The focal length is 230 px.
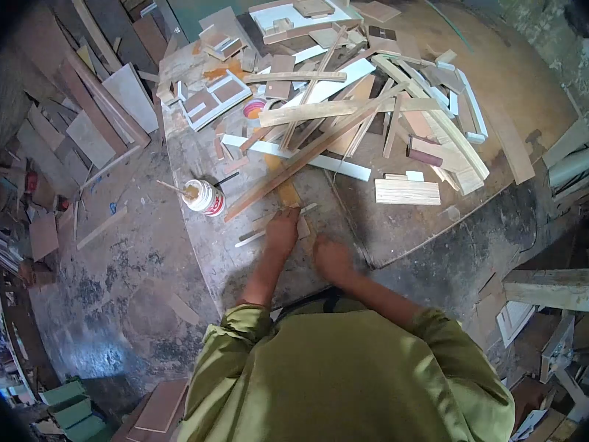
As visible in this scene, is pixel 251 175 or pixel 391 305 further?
pixel 251 175

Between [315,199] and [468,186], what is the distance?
46.2cm

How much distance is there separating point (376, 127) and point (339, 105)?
120 millimetres

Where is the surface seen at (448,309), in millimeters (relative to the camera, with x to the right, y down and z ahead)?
(1132, 665, 1298)

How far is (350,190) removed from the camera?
55.0 cm

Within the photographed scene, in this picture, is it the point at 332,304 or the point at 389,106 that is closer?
the point at 332,304

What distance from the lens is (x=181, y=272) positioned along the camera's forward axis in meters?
1.557

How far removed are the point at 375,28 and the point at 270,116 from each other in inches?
23.54

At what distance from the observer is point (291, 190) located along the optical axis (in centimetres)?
62.5

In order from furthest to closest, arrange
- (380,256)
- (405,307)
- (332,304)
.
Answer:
1. (380,256)
2. (332,304)
3. (405,307)

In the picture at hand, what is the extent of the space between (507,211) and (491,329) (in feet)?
3.557

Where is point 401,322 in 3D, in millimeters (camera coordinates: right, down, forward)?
(179, 172, 324)

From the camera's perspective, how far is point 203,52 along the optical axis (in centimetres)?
75.8

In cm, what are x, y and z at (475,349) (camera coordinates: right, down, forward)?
(24.3, 17.5, 19.3)

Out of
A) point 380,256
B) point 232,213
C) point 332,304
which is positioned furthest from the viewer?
point 232,213

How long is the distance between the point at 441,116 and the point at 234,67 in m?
0.764

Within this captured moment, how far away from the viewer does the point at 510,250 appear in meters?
1.305

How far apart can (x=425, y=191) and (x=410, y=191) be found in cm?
5.0

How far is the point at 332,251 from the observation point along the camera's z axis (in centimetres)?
47.8

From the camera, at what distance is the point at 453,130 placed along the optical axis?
0.522 m

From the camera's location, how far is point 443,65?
589 millimetres

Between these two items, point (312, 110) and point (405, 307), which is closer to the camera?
point (405, 307)

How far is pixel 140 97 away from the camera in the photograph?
1.437 m
